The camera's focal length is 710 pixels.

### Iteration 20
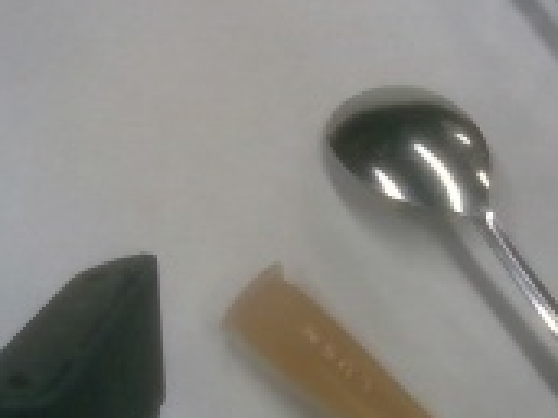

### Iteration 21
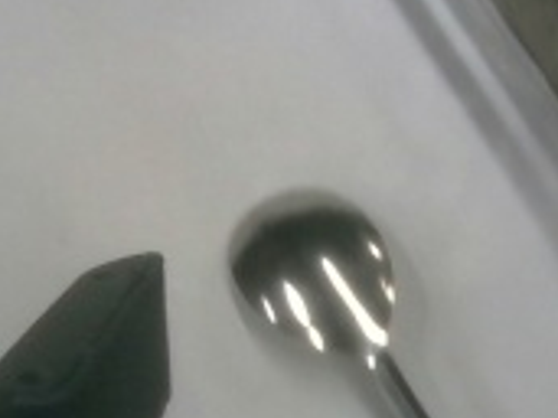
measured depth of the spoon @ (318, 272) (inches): 7.2
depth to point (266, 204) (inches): 7.5
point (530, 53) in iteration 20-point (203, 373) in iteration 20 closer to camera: point (203, 373) in iteration 20
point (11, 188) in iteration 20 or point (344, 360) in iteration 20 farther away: point (11, 188) in iteration 20
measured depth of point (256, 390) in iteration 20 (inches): 6.7
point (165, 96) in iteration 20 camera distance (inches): 8.1
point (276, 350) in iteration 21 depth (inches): 7.0
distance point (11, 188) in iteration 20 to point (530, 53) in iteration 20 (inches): 6.0
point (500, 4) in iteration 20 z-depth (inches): 8.6
